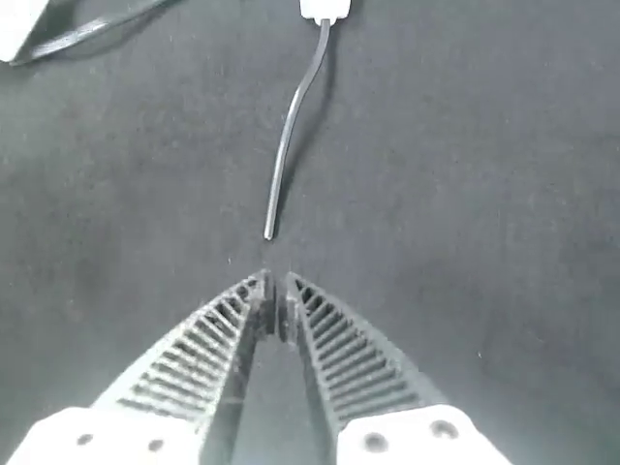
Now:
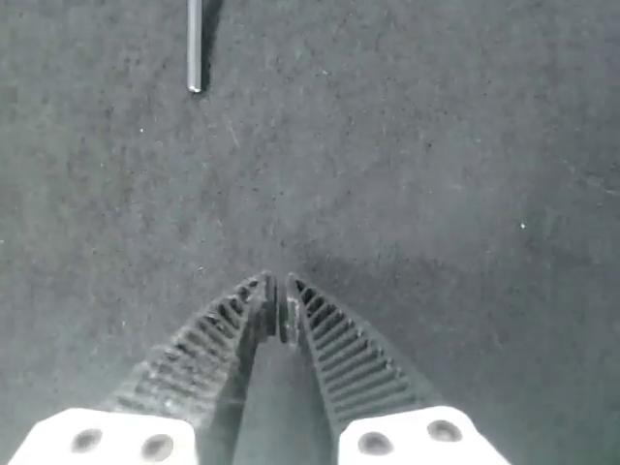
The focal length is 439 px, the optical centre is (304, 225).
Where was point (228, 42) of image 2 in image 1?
[290, 197]
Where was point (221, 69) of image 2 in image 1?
[283, 215]
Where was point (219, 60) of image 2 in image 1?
[283, 209]
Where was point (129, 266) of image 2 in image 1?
hidden
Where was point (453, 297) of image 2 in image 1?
hidden
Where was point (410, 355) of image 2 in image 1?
hidden
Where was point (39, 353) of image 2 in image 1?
hidden
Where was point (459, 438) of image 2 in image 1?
on the gripper
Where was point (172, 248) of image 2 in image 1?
hidden
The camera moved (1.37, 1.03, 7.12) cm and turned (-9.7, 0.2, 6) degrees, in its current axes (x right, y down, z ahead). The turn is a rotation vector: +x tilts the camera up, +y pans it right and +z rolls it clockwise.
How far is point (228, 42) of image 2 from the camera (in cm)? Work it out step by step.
Match in image 1: (290, 197)
Lens distortion: small
Without the rotation = (290, 197) rotated by (9.7, -0.2, -6) degrees = (281, 123)
Shift in y = 123 - 42 = 81 px
Pixels from centre = 123 - 225 = -102 px
Depth = (focal length * move down - pixels from centre * move ahead) / shift = (439 * 1.03 - (-102) * 7.12) / 81 = (452.17 - (-726.24)) / 81 = 1178.41 / 81 = 14.5 cm
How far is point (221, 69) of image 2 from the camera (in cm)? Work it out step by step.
Match in image 1: (283, 215)
Lens distortion: small
Without the rotation = (283, 215) rotated by (9.7, -0.2, -6) degrees = (276, 142)
Shift in y = 142 - 69 = 73 px
Pixels from centre = 142 - 225 = -83 px
Depth = (focal length * move down - pixels from centre * move ahead) / shift = (439 * 1.03 - (-83) * 7.12) / 73 = (452.17 - (-590.96)) / 73 = 1043.13 / 73 = 14.3 cm
